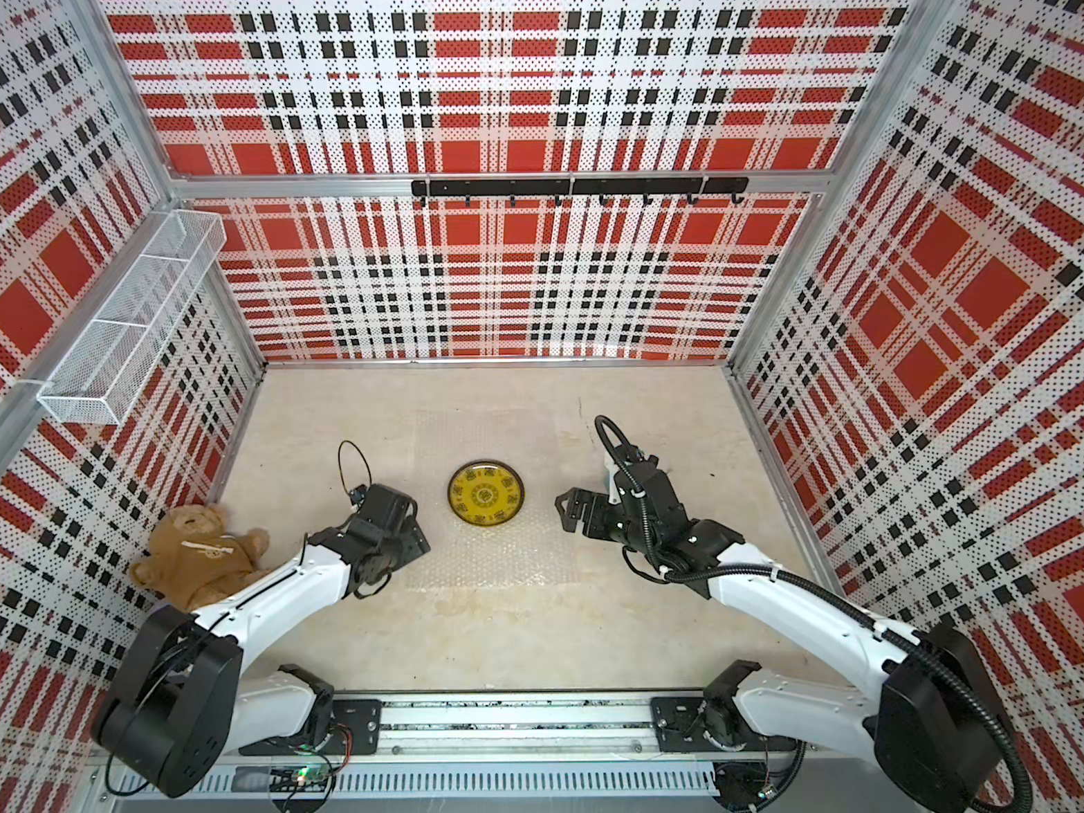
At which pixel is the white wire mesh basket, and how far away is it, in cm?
(91, 383), 69.1 cm
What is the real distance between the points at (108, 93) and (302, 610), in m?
0.831
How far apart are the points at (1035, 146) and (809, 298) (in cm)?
42.0
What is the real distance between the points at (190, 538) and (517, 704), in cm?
59.6
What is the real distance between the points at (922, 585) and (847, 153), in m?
0.708
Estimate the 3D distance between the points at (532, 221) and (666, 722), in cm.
88.4
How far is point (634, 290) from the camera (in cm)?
114.6
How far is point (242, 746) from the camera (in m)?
0.537
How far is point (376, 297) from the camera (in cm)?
115.5
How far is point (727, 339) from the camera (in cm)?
123.4
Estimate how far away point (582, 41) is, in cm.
76.4
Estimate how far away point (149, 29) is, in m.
0.747
